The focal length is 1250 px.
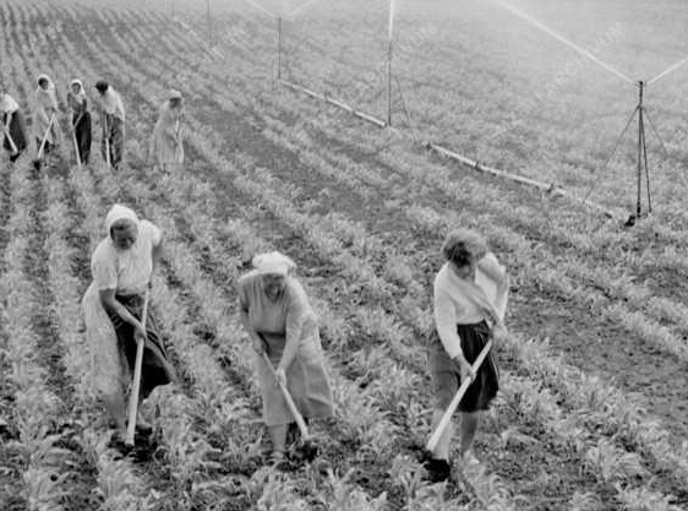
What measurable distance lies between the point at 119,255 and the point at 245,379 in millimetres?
2104

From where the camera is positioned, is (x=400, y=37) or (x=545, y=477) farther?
(x=400, y=37)

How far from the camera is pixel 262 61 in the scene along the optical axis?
115 feet

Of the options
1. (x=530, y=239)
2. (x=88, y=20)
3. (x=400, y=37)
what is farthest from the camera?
(x=88, y=20)

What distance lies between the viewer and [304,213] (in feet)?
51.9

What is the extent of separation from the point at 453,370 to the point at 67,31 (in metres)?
39.8

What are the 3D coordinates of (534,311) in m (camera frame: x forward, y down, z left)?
(11.70, 0.53, -1.78)

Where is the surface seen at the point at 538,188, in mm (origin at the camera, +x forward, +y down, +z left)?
(17024, -913, -2631)

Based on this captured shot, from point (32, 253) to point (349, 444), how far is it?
6.47 m

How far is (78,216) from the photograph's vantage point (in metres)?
15.5

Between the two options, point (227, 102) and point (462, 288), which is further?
point (227, 102)

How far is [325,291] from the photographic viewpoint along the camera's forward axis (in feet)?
40.7

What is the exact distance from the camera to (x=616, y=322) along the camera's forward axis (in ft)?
37.1

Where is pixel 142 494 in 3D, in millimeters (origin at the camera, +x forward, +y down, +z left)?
(7428, 1421, 1199)

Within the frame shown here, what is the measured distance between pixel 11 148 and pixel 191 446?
1177 cm

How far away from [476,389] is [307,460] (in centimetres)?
119

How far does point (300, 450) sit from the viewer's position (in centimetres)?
797

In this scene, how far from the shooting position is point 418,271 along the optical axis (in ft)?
43.0

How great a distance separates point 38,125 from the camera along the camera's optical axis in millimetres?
19201

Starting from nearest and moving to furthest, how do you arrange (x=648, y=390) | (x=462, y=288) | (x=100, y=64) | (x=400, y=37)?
(x=462, y=288)
(x=648, y=390)
(x=100, y=64)
(x=400, y=37)

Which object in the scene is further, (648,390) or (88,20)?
(88,20)

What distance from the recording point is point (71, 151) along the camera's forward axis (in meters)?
19.4

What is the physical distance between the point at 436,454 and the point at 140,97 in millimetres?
21915
